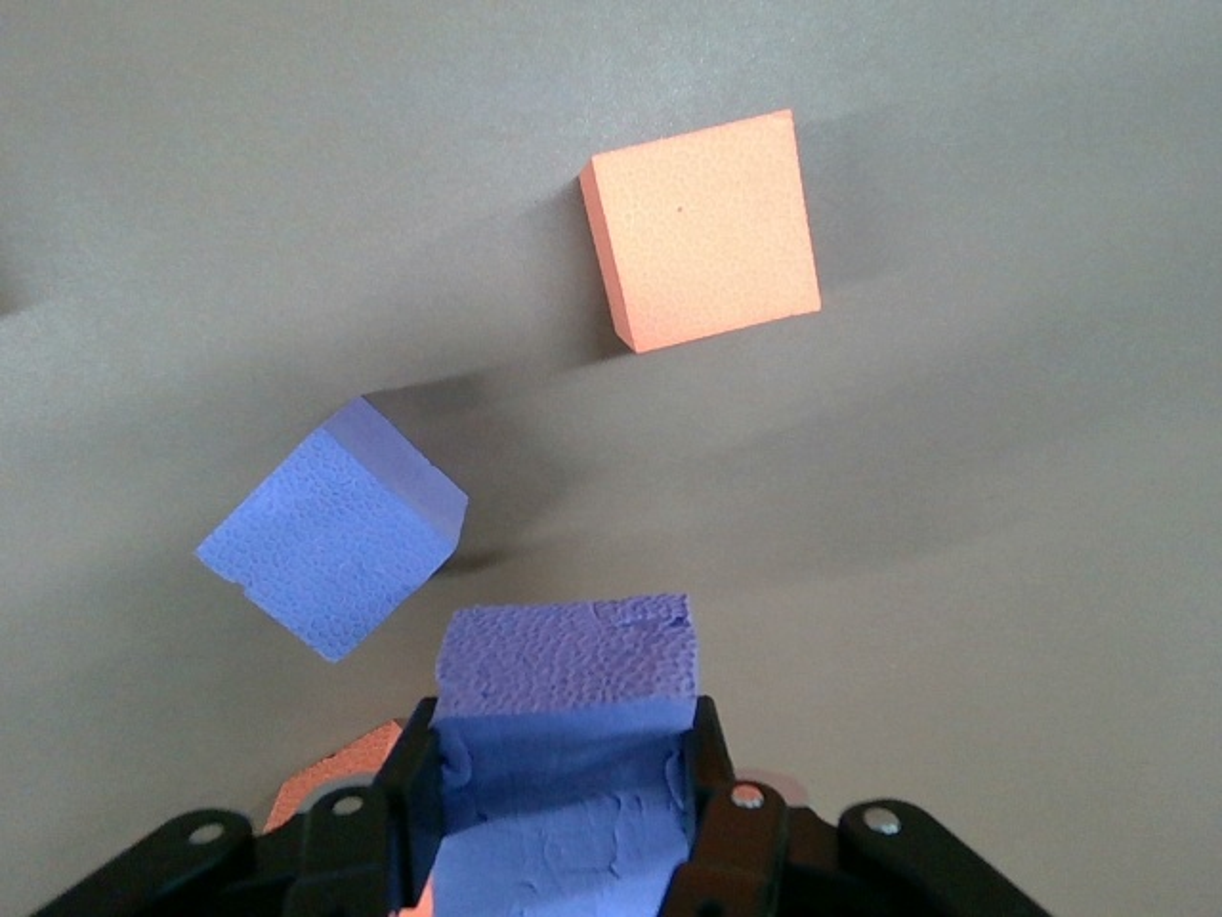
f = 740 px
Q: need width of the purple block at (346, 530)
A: roughly 76 millimetres
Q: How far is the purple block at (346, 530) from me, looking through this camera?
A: Roughly 238 millimetres.
